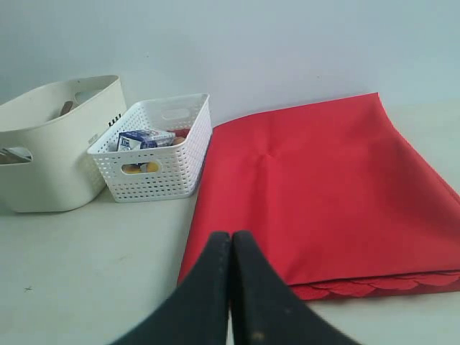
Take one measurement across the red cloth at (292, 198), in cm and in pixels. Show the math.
True span: about 29.8 cm
Opposite edges: (197, 204), (452, 190)
Span in the image = sqrt((452 - 197)^2 + (204 - 190)^2) = 255 px
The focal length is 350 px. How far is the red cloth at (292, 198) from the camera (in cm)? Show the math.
Distance from the camera = focal length * true span / span in the image = 350 * 29.8 / 255 = 40.9 cm
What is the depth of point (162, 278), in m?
0.379
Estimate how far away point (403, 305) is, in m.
0.309
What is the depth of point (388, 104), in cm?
65.0
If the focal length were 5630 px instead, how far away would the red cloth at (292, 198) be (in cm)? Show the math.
Distance from the camera = focal length * true span / span in the image = 5630 * 29.8 / 255 = 657.9 cm
